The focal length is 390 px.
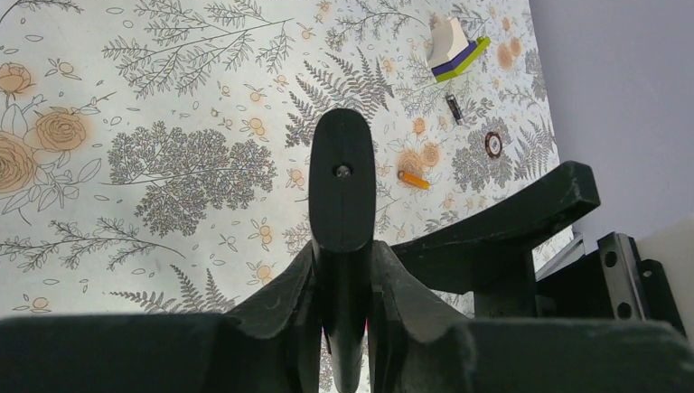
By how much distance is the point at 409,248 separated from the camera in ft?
0.616

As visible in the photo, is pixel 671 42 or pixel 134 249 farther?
pixel 671 42

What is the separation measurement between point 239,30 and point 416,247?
0.265 m

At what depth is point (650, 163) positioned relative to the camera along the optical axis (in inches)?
23.88

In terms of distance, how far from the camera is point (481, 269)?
19.2 cm

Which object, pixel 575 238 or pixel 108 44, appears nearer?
pixel 108 44

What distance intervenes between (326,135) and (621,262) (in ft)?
0.430

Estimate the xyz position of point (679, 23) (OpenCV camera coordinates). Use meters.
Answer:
(0.469, -0.243, 0.532)

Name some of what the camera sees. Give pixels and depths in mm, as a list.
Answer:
- tiny orange cylindrical battery (414,180): 450 mm
- slim black rectangular remote control (454,109): 509 mm

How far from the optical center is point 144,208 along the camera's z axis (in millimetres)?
294

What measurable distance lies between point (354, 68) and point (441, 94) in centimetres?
14.1

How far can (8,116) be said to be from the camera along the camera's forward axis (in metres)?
0.251

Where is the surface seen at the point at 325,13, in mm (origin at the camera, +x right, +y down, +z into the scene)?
(-22, -188, 400)

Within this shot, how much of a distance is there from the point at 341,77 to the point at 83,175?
249 mm

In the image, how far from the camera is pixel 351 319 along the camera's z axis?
0.330 feet

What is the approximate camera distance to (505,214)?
170mm

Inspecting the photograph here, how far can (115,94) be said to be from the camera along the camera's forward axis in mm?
286

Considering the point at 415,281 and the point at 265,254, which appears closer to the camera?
the point at 415,281
